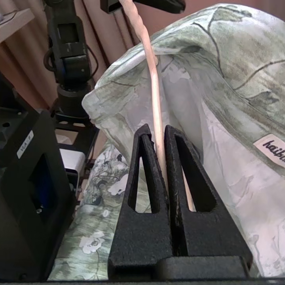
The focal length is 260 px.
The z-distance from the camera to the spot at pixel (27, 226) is 340mm.
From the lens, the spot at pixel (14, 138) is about 289mm away.
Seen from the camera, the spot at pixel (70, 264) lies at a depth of 371mm.
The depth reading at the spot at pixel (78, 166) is 557mm.
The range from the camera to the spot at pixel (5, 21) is 1221mm.
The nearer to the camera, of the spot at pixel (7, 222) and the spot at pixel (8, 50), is the spot at pixel (7, 222).
